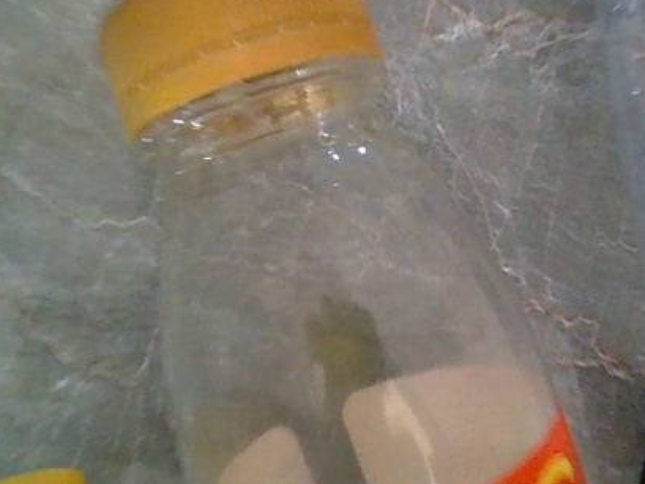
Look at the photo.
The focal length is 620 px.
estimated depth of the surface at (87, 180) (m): 0.12
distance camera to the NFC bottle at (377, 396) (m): 0.08
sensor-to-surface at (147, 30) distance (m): 0.08
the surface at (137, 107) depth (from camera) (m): 0.08
